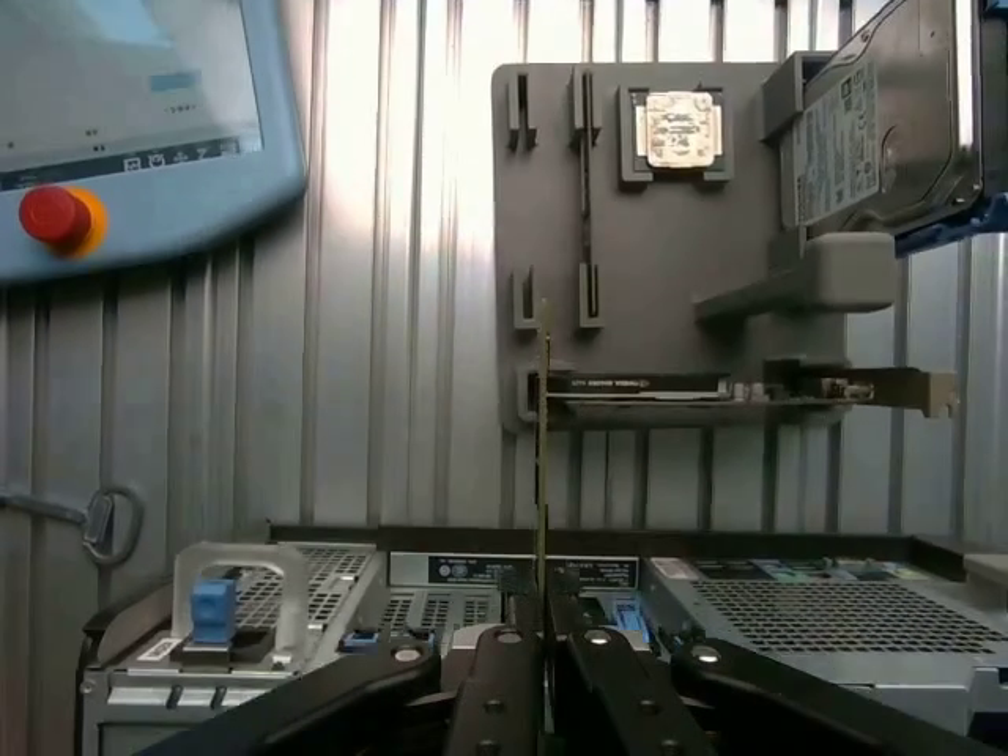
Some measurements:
Input: Taking x as the pixel column, increasing rightward, which object would argmin over x return: the red button at [54, 216] or the square silver processor chip at [681, 118]?
a: the red button
b: the square silver processor chip
Output: a
Input: Would shoving the square silver processor chip at [681, 118] leftward bring it closer to the middle of the picture?
a: no
b: yes
Output: b
